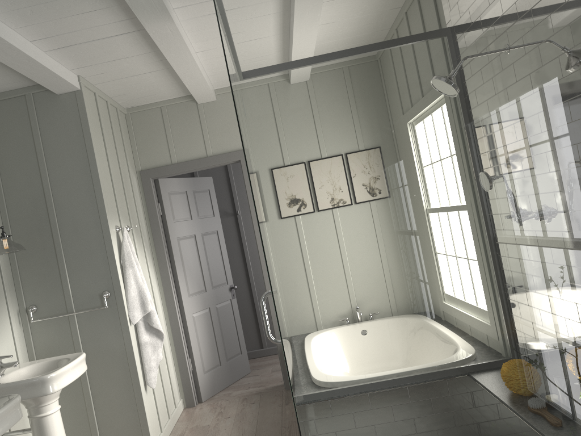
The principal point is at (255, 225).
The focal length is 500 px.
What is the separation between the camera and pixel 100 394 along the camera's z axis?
357 cm

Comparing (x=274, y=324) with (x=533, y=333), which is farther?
(x=274, y=324)

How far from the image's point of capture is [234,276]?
5.86m

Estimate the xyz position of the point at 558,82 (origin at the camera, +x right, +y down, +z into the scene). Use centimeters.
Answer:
(96, -46, 159)

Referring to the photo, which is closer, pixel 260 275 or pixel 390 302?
pixel 390 302

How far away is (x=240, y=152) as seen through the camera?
4.51m

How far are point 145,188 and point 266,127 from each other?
3098 millimetres

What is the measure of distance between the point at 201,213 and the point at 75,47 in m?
2.26

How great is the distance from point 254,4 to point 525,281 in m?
1.25

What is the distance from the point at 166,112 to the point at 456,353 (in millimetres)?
3595

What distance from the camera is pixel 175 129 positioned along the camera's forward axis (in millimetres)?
4570

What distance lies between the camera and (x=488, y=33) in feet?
5.26

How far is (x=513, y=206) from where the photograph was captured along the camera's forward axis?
1.60 metres

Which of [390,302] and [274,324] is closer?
[390,302]

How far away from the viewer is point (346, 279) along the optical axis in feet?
5.35

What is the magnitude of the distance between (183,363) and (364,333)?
3218 mm

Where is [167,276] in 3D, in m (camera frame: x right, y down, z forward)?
(-0.80, 0.46, 4.56)

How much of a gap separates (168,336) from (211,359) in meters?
0.52

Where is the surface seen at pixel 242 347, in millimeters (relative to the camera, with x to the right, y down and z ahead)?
(-135, 1265, 5235)

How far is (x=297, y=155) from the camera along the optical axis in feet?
5.37

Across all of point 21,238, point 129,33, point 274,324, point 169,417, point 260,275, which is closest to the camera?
point 129,33

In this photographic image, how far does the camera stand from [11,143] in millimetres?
3603

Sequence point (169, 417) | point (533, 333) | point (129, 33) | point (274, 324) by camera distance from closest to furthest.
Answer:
point (533, 333) → point (129, 33) → point (169, 417) → point (274, 324)
